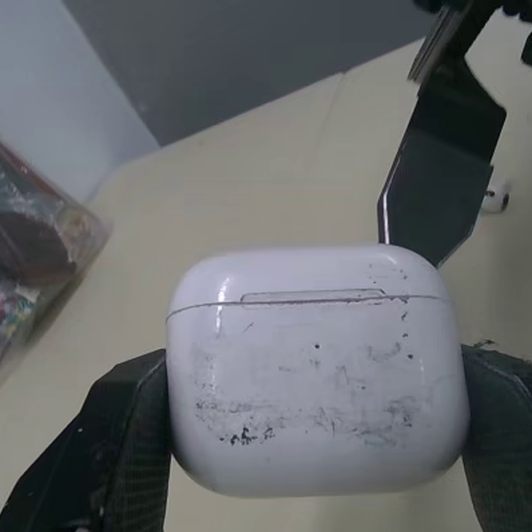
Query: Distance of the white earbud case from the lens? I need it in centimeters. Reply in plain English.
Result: From the viewpoint of this photo, the white earbud case is 8.3 cm away.
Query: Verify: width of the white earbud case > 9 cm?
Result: No.
